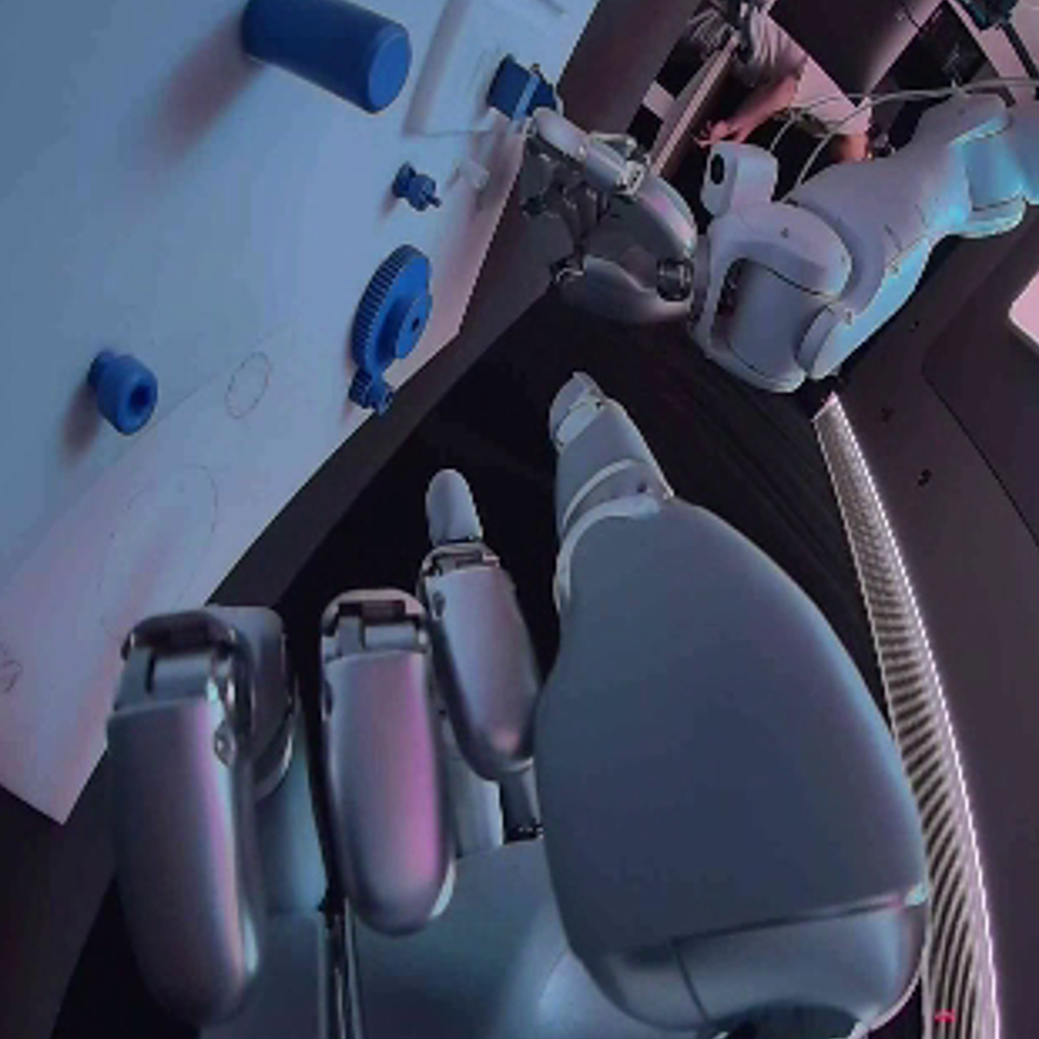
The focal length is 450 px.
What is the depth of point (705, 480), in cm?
133.9
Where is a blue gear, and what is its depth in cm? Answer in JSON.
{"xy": [393, 313], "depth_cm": 20.9}
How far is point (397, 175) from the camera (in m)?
0.161
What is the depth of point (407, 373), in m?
0.304
